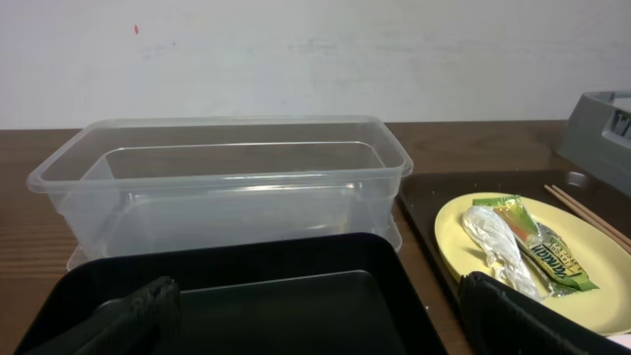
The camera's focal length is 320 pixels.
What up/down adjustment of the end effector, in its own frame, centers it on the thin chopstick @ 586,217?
13.7 centimetres down

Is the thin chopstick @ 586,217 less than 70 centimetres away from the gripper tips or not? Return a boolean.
True

